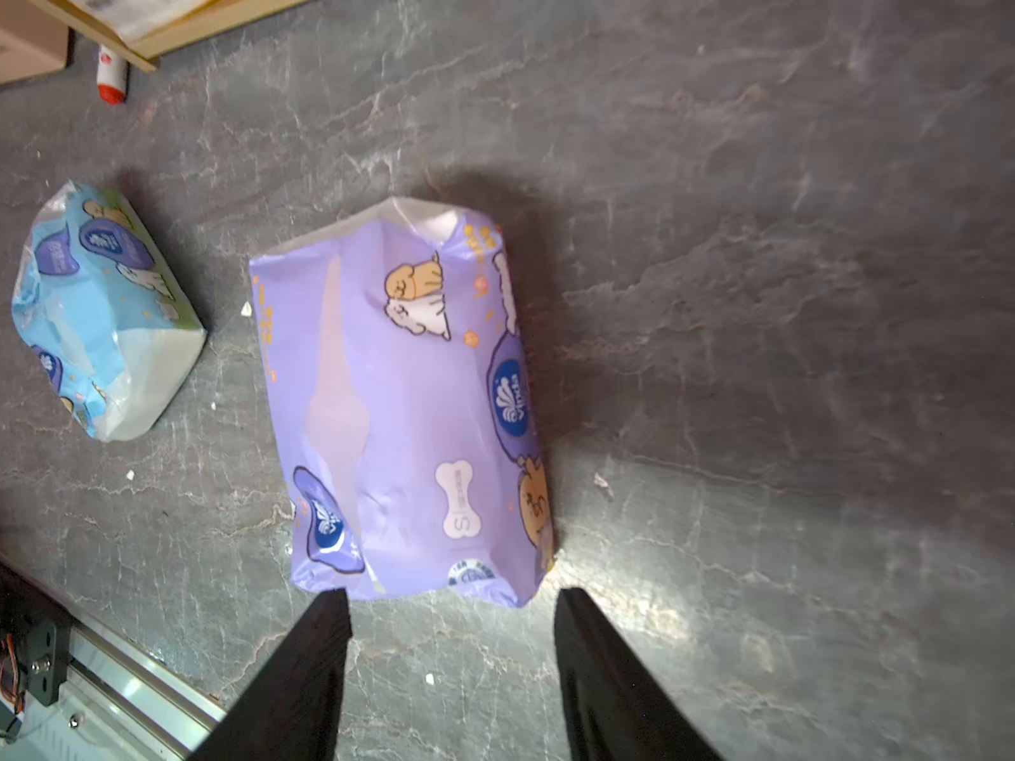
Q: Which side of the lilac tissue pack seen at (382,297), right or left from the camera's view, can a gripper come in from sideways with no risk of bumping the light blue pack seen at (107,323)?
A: Right
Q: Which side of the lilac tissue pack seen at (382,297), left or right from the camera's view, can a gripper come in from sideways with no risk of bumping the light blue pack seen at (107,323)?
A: Right
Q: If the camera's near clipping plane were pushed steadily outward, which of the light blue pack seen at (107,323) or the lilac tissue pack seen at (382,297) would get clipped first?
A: The lilac tissue pack
